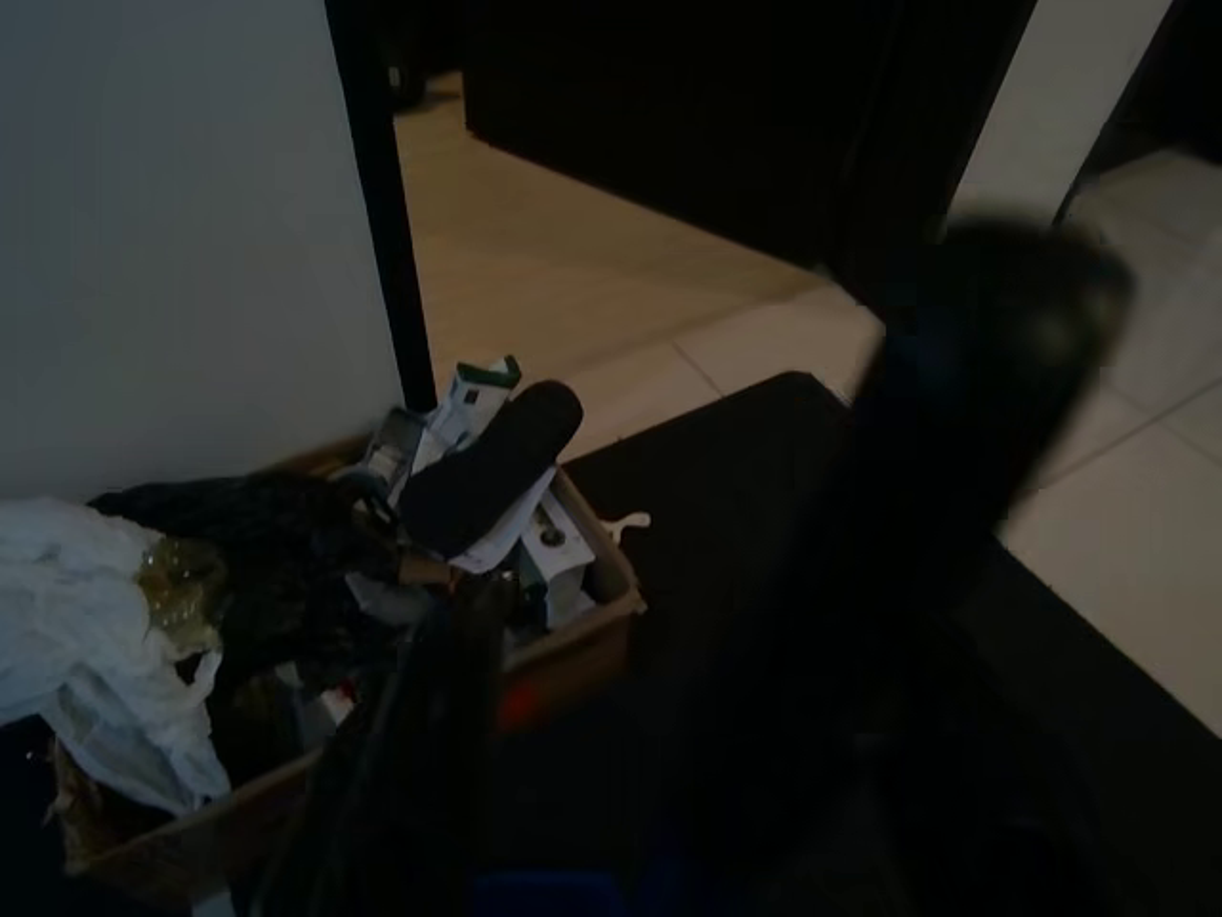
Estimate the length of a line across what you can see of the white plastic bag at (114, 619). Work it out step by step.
Physical size: about 18.5 cm
Endpoints: (114, 520), (114, 788)
Size in the image = 788 - 520 = 268 px
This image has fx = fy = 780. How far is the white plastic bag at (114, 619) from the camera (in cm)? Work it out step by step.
Depth = focal length * physical size / size in the image = 780 * 18.5 / 268 = 53.8 cm
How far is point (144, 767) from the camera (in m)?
0.535
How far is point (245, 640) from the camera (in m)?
0.576
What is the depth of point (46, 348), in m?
0.535
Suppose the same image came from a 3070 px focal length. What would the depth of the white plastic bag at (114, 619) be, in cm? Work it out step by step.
Depth = focal length * physical size / size in the image = 3070 * 18.5 / 268 = 211.9 cm
